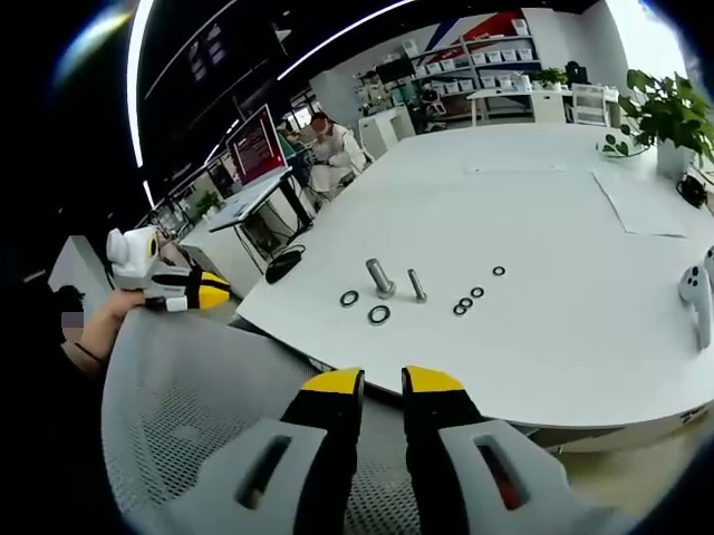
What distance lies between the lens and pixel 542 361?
0.20m

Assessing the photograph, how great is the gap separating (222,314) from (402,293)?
102.97 inches

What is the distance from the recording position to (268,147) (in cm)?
68.2

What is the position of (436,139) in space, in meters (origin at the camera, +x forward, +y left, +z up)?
(0.962, -0.293, 0.586)

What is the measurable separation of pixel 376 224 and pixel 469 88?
17.826 ft

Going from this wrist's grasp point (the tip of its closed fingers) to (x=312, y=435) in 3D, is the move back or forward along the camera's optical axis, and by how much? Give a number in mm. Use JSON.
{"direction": "back", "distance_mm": 73}

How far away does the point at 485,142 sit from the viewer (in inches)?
29.01

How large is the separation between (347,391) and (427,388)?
0.03 m

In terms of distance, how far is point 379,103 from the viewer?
3.99m

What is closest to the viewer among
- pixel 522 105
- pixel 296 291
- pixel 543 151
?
pixel 296 291

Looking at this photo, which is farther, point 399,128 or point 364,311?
point 399,128

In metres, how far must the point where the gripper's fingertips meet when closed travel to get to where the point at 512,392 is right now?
0.17

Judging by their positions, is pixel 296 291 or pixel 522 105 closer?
pixel 296 291

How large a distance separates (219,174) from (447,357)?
5.58 m

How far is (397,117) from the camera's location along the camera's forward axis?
12.097ft

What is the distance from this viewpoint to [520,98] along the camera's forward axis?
317.3cm

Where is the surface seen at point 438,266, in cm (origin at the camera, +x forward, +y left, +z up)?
(37.8, -10.7, -0.2)

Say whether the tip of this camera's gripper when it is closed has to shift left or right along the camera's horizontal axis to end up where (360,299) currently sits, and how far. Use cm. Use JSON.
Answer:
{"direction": "left", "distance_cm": 3.3}

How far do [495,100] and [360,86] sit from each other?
3068mm

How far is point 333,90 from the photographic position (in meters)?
4.61

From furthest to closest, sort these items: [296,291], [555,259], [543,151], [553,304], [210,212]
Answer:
[210,212] → [543,151] → [296,291] → [555,259] → [553,304]

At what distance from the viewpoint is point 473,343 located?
0.849 feet

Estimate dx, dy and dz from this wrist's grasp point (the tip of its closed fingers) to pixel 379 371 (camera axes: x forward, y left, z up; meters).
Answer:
(0.155, 0.004, -0.082)

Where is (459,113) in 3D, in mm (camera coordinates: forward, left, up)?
(4333, -1951, 3494)

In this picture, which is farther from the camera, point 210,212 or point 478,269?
point 210,212

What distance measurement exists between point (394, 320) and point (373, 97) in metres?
5.12

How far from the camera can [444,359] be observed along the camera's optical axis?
260mm
